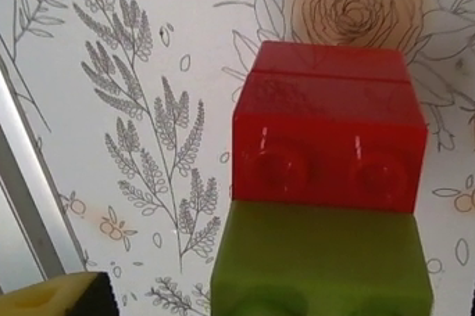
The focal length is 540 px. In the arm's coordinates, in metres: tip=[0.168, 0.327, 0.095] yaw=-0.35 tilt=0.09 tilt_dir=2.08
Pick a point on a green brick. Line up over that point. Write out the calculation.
Green brick: pixel (321, 312)
Spot straight below the gripper: (295, 295)
Gap right in the image ≈ 0.005 m
Gap up in the image ≈ 0.006 m, after correcting for the viewing angle (in raw pixels, the point is below the landing spot)
Image right, in the arm's axes = (cos(yaw), sin(yaw)) = (cos(-0.35), sin(-0.35)) = (0.939, -0.343)
Image up, in the arm's axes = (-sin(yaw), cos(yaw)) = (0.343, 0.939)
Move = gap right × image right + gap up × image up = 0.005 × (0.939, -0.343) + 0.006 × (0.343, 0.939) = (0.007, 0.004) m
New position = tip + move = (0.168, 0.327) + (0.007, 0.004) = (0.175, 0.331) m
Length of the move = √(0.007² + 0.004²) = 0.008 m
Already lined up (within 0.02 m)? 0.008 < 0.02, so yes
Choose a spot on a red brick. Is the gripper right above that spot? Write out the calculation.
Red brick: pixel (327, 121)
Spot straight below the gripper: (295, 295)
Gap right in the image ≈ 0.005 m
Gap up in the image ≈ 0.030 m
Image right, in the arm's axes = (cos(yaw), sin(yaw)) = (cos(-0.35), sin(-0.35)) = (0.939, -0.343)
Image up, in the arm's axes = (-sin(yaw), cos(yaw)) = (0.343, 0.939)
Move = gap right × image right + gap up × image up = 0.005 × (0.939, -0.343) + 0.030 × (0.343, 0.939) = (0.015, 0.026) m
New position = tip + move = (0.168, 0.327) + (0.015, 0.026) = (0.183, 0.353) m
Length of the move = √(0.015² + 0.026²) = 0.030 m
Lined up (within 0.02 m)? 0.030 ≥ 0.02, so no
